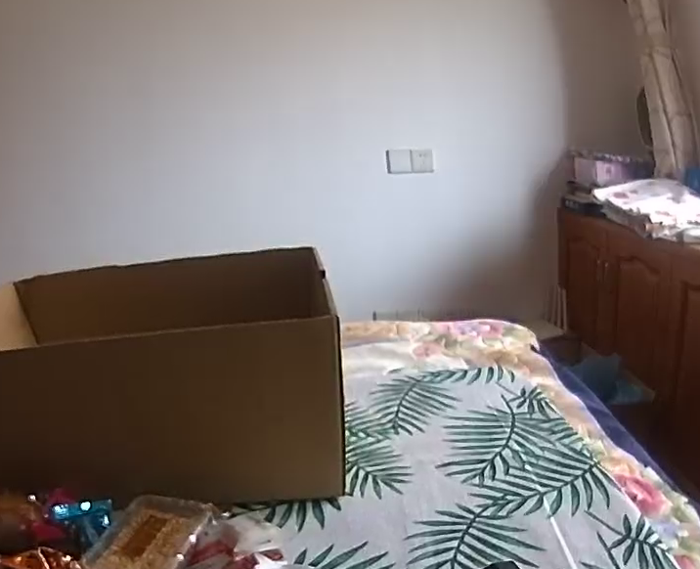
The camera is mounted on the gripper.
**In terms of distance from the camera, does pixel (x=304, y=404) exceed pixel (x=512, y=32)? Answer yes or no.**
No

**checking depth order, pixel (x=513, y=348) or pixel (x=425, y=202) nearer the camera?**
Pixel (x=513, y=348)

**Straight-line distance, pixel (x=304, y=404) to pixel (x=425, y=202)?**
About 6.3 ft

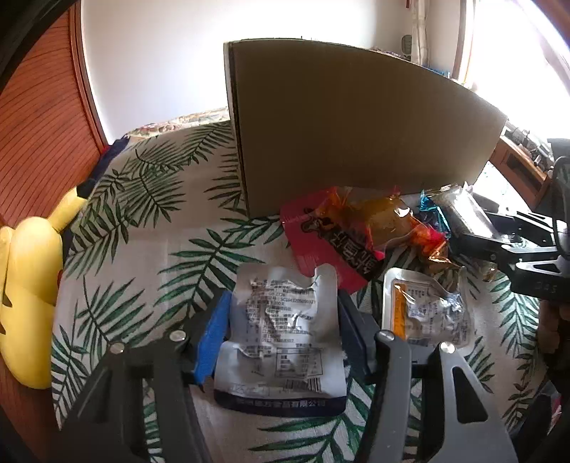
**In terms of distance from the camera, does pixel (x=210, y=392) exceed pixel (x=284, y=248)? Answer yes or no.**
No

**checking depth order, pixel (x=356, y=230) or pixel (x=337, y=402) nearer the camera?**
Pixel (x=337, y=402)

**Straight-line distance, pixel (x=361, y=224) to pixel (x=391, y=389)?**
About 0.3 ft

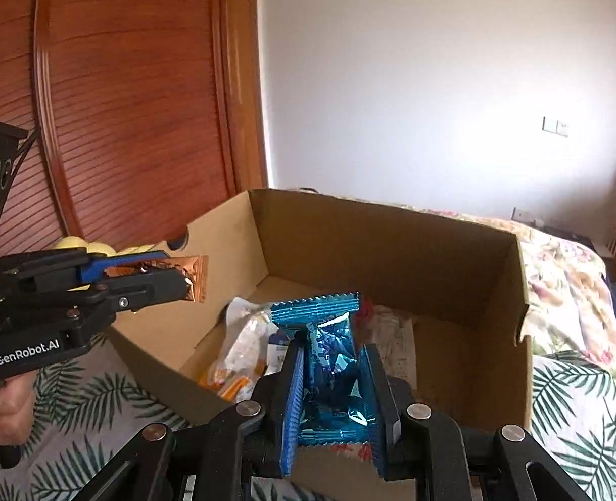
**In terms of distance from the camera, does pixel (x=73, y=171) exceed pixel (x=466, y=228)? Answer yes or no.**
Yes

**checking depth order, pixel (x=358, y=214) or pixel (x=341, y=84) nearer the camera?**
Pixel (x=358, y=214)

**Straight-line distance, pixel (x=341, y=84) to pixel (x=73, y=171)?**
About 5.3 ft

